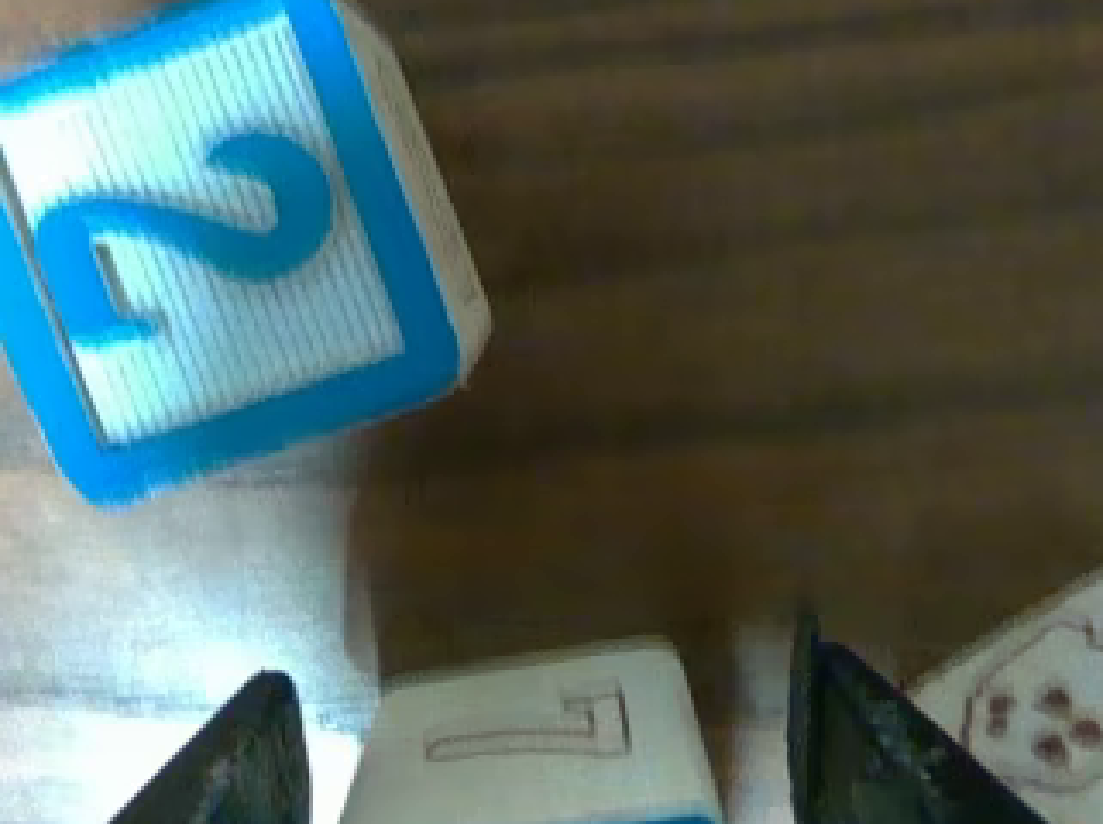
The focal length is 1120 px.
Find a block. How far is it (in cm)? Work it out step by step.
Pixel: (187, 183)
Edges: (130, 32), (293, 440)
Size in the image = sqrt((293 - 130)^2 + (440 - 32)^2) = 439 px
Actual size ≈ 2.9 cm
Depth = focal length * actual size / size in the image = 1120 * 2.9 / 439 = 7.4 cm
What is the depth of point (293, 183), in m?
0.074
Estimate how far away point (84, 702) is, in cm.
11.1
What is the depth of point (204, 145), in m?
0.074
